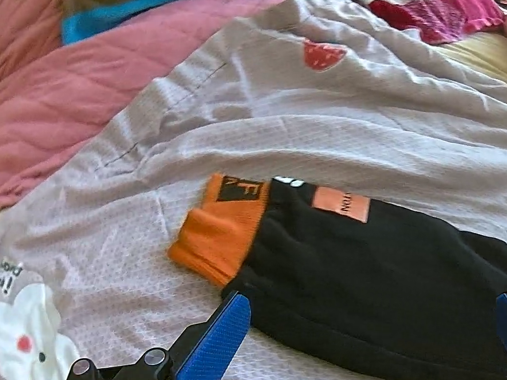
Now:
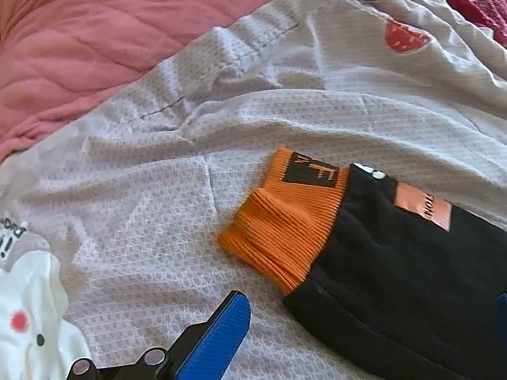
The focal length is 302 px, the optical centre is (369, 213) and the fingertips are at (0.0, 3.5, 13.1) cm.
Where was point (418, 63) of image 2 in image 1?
[338, 76]
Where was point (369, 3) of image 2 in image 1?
[288, 30]
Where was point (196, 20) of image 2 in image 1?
[139, 74]
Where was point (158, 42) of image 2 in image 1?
[110, 98]
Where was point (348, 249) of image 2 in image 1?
[270, 249]
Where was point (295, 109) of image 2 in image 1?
[224, 139]
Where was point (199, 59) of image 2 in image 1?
[145, 109]
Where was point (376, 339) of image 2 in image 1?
[303, 324]
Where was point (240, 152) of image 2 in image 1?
[184, 183]
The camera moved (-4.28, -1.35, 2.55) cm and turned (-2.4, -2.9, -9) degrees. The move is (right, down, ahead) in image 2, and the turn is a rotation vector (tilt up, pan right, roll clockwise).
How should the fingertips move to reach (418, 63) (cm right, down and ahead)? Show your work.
Match in image 1: (338, 76)
Lens distortion: too large to triangulate
Depth by eye ≈ 26.7 cm
Right of the camera ≈ 4.8 cm
Down from the camera ≈ -14.7 cm
From the fingertips = (right, down, depth) - fingertips = (4.8, -14.7, 26.7) - (0.0, 3.5, 13.1) = (4.8, -18.2, 13.6) cm
Would closing now pinch that exact spot? no
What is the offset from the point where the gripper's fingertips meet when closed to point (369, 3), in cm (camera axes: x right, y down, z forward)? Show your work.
Match in image 1: (288, 30)
Lens distortion: too large to triangulate
Depth by eye ≈ 24.5 cm
Right of the camera ≈ 0.0 cm
Down from the camera ≈ -20.7 cm
From the fingertips = (right, down, depth) - fingertips = (0.0, -20.7, 24.5) - (0.0, 3.5, 13.1) = (0.0, -24.2, 11.4) cm
Would closing now pinch that exact spot? no
